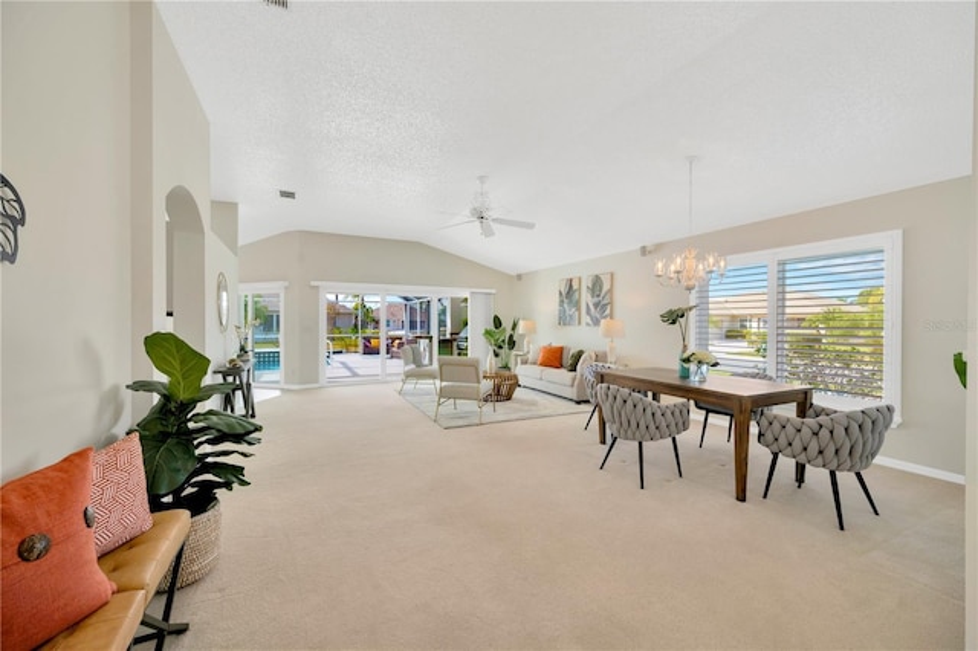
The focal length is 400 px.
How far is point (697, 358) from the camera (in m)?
3.630
